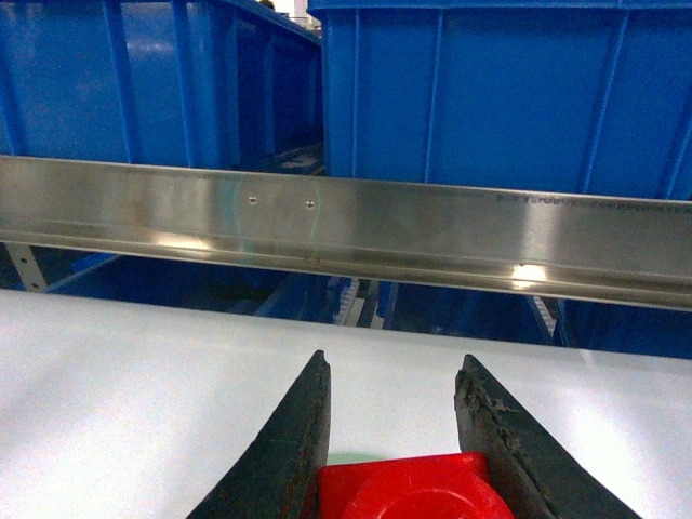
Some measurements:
Input: How much distance separates the camera from the spot at [294, 234]?
Output: 41.9 centimeters
Input: depth of the spot at [398, 52]
Output: 35.1 centimeters
Input: quick check: the spot at [28, 347] or the bright red block at [406, 490] closer to cam?
Output: The bright red block at [406, 490]
Input: Depth reading at the spot at [669, 96]?
Output: 33.1 centimeters
Input: hey which is further back, the spot at [574, 475] or the spot at [17, 29]
Output: The spot at [17, 29]
Input: How far off is the spot at [47, 89] from whoever took this picture?
Output: 41.3 centimeters
